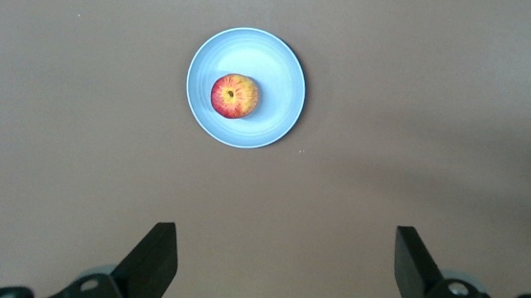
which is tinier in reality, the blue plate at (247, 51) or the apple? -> The apple
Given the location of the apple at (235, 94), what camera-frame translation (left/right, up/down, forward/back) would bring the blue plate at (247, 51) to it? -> Left by 0.011 metres; down by 0.074 metres; back by 0.048 metres
